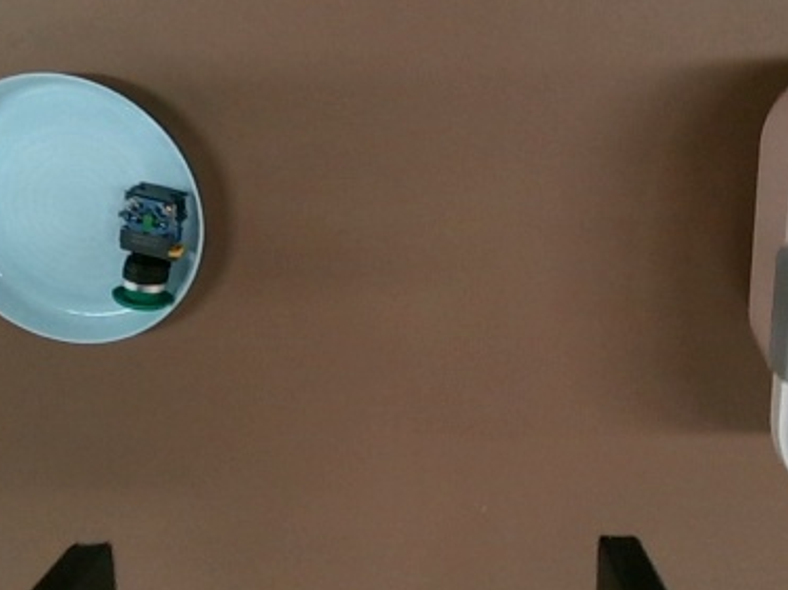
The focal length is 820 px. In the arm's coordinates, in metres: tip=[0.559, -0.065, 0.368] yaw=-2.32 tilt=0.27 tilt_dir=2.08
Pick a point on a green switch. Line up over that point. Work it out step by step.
Green switch: pixel (150, 243)
Going straight down, the gripper lands at: (445, 141)
Gap right in the picture ≈ -0.188 m
Gap up in the picture ≈ -0.058 m
Picture right, in the arm's axes = (cos(yaw), sin(yaw)) = (cos(-2.32), sin(-2.32)) = (-0.681, -0.732)
Picture up, in the arm's axes = (-sin(yaw), cos(yaw)) = (0.732, -0.681)
Move = gap right * picture right + gap up * picture up = -0.188 * (-0.681, -0.732) + (-0.058) * (0.732, -0.681) = (0.086, 0.177) m
New position = tip + move = (0.559, -0.065) + (0.086, 0.177) = (0.645, 0.112) m
Length of the move = sqrt(0.086^2 + 0.177^2) = 0.197 m
Lined up already (within 0.02 m)? 0.197 >= 0.02, so no
